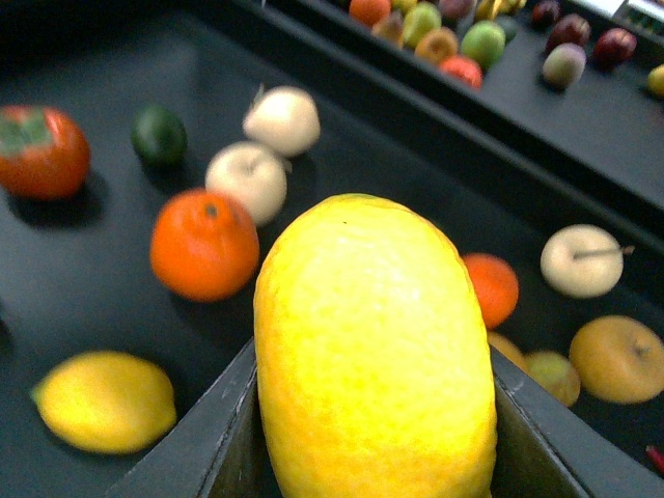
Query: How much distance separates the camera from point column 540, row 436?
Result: Approx. 6.6 cm.
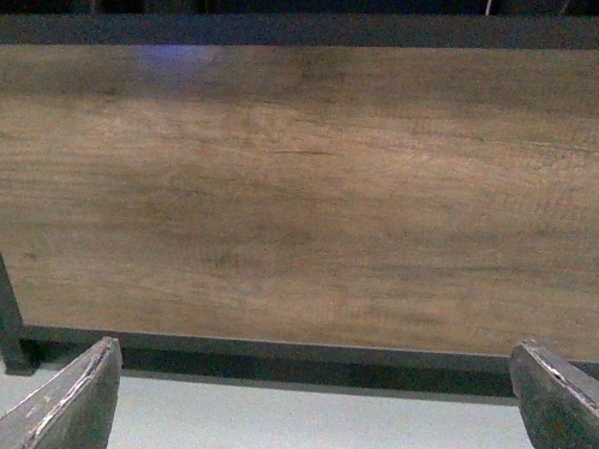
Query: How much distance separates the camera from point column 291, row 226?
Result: Approx. 57.0 cm.
